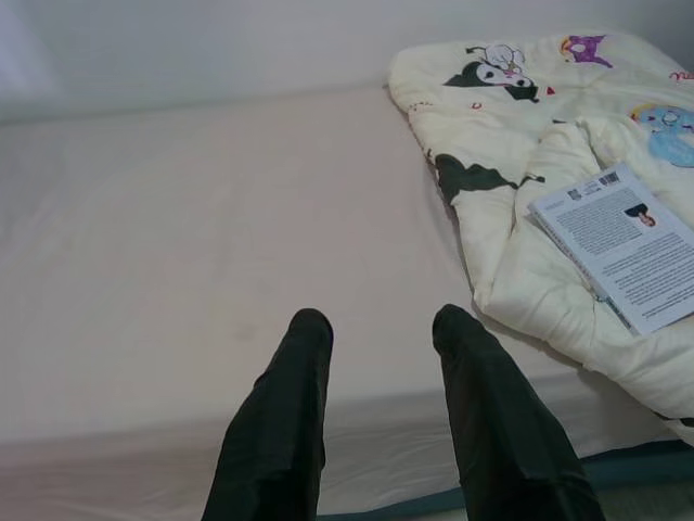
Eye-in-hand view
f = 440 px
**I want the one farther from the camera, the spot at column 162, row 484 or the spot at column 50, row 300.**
Measured from the camera, the farther of the spot at column 162, row 484 and the spot at column 50, row 300 is the spot at column 50, row 300.

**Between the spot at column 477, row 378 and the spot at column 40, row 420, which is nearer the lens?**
Between the spot at column 40, row 420 and the spot at column 477, row 378, the one that comes first in depth is the spot at column 477, row 378.

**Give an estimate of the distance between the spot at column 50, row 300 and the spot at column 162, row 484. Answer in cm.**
Between the spot at column 50, row 300 and the spot at column 162, row 484, the distance is 30.9 centimetres.

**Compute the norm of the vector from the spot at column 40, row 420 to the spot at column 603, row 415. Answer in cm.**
In the real scene, the spot at column 40, row 420 and the spot at column 603, row 415 are separated by 65.1 centimetres, point to point.

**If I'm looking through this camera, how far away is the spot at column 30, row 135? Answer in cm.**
Seen from the camera, the spot at column 30, row 135 lies at a depth of 101.2 centimetres.

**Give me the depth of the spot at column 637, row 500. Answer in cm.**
The z-distance from the camera to the spot at column 637, row 500 is 79.1 centimetres.

